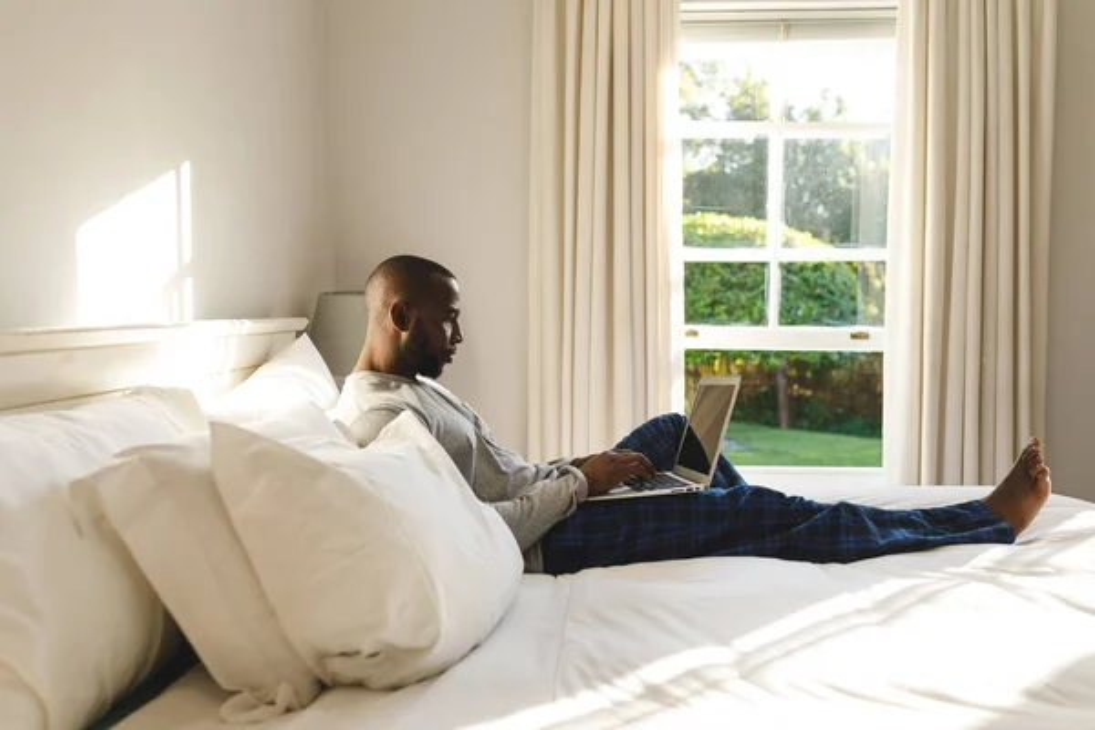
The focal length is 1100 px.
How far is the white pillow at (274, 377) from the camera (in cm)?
240.0
